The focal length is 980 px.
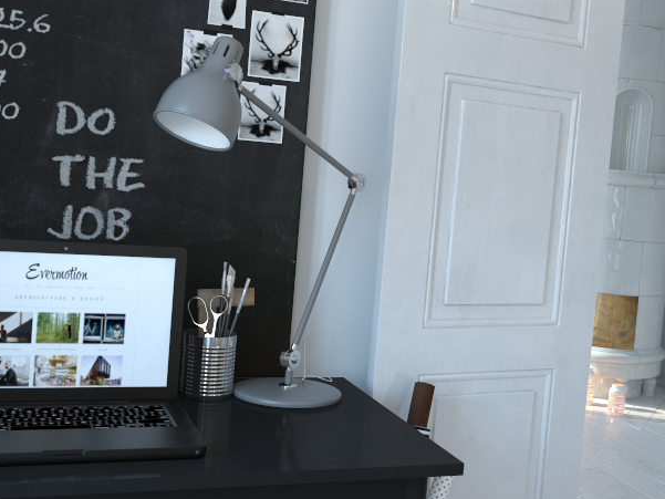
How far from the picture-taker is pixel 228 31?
2208 millimetres

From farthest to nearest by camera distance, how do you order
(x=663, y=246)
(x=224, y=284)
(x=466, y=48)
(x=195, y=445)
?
(x=663, y=246)
(x=466, y=48)
(x=224, y=284)
(x=195, y=445)

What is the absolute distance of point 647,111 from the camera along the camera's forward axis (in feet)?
18.2

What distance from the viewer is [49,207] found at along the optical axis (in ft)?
7.00

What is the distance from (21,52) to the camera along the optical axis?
2.08 metres

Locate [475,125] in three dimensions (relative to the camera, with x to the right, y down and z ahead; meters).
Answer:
(0.34, -0.30, 2.33)

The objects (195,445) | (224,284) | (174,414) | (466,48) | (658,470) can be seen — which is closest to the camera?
(195,445)

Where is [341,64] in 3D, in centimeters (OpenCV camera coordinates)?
(2, -44, 236)

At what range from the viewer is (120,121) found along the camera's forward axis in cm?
216

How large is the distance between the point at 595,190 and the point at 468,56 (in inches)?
20.8

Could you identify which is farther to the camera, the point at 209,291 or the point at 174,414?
the point at 209,291

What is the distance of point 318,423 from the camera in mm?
1894

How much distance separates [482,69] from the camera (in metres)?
2.32

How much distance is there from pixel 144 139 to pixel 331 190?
1.53ft

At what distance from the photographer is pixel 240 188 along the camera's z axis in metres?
2.26

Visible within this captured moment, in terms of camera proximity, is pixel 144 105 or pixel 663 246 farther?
pixel 663 246

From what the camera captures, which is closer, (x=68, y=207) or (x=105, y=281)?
(x=105, y=281)

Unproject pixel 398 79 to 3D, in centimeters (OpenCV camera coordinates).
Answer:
(15, -39, 222)

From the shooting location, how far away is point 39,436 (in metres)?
1.63

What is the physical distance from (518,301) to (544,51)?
2.06 ft

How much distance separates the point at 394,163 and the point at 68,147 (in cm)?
71

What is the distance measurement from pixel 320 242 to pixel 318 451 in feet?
2.54

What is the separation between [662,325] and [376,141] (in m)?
3.90
